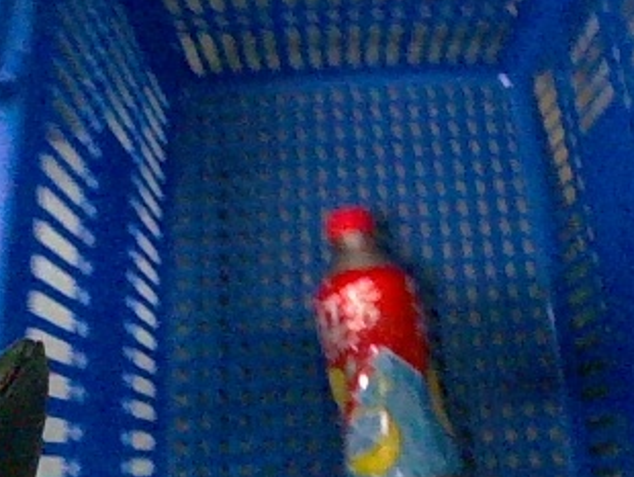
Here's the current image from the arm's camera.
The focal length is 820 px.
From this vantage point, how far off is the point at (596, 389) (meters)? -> 0.481 m.
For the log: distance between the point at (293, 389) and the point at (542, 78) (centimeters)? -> 26.7 cm.
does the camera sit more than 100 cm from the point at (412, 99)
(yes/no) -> No.
